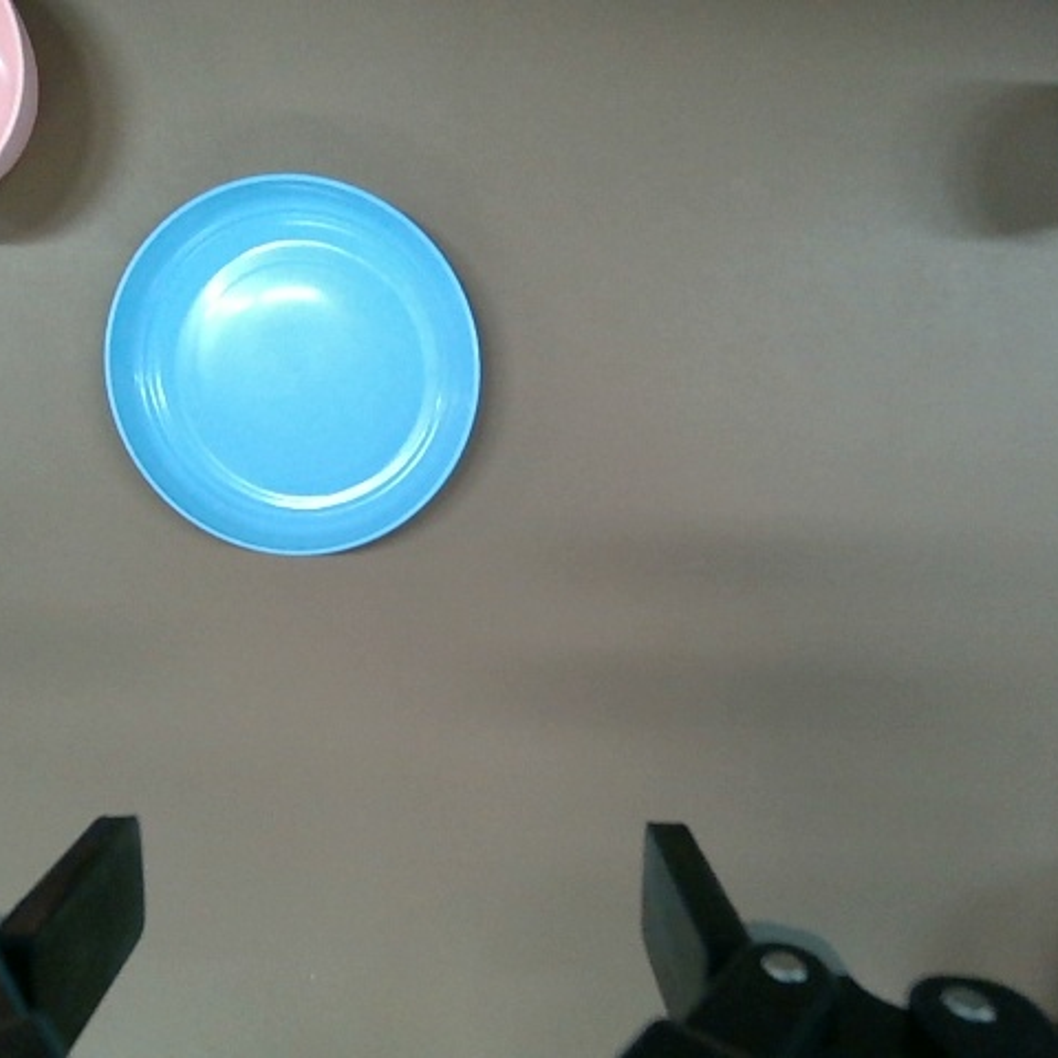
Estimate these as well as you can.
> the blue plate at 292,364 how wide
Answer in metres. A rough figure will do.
Best guess: 0.20 metres.
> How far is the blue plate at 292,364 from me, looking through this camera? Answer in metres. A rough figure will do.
Approximately 0.47 metres.
